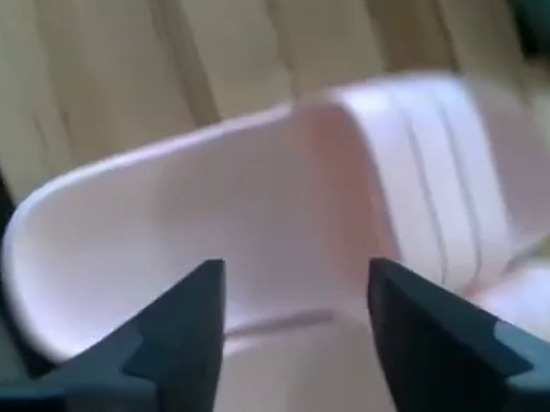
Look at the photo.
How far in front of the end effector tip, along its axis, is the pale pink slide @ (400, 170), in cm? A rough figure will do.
about 10 centimeters
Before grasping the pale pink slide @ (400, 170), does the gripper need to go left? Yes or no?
no
